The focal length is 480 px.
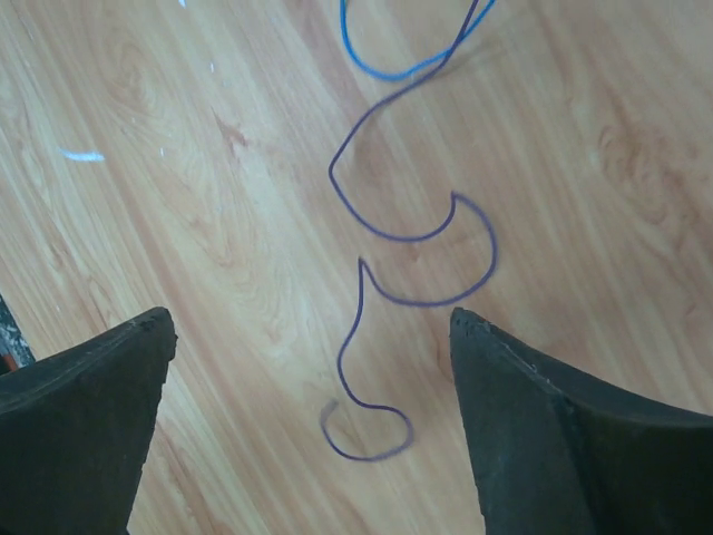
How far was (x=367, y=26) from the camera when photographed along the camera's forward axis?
0.732ft

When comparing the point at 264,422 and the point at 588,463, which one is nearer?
the point at 588,463

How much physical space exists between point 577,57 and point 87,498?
9.12 inches

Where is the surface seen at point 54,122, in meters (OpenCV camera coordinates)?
(-0.179, -0.086, 0.270)

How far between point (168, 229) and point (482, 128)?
176mm

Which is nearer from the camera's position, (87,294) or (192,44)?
(192,44)

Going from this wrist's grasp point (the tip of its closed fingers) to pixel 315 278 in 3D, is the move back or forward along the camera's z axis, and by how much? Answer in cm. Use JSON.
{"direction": "forward", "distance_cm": 10.4}

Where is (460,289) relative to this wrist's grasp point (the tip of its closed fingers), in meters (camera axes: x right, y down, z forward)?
(0.066, -0.007, 0.089)

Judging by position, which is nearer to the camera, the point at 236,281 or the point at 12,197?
the point at 236,281

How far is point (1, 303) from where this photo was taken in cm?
31.0

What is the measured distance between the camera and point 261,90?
24.0 centimetres

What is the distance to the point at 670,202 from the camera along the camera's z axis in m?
0.211

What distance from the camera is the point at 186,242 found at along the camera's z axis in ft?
0.872

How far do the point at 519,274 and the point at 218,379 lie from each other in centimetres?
17.7

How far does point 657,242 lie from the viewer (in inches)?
8.46

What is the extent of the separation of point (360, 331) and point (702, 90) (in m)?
0.181

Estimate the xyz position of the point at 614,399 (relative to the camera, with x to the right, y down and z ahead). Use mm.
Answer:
(41, 21, 79)

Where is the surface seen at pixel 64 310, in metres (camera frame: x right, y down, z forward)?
(-0.188, 0.028, 0.295)

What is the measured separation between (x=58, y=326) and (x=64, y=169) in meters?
0.101

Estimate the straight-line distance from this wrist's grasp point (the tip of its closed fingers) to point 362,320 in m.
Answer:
0.105

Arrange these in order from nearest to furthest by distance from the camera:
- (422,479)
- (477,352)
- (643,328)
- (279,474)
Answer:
1. (477,352)
2. (643,328)
3. (422,479)
4. (279,474)

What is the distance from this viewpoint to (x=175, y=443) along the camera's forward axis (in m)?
0.295

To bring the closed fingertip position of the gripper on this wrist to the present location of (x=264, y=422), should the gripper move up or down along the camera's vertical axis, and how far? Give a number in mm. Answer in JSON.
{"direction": "down", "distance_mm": 74}

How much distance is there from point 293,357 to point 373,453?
6.9 cm

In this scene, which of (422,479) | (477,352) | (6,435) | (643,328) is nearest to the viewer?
(6,435)

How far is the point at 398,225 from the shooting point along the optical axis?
23.8 cm

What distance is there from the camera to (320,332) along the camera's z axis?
0.258 m
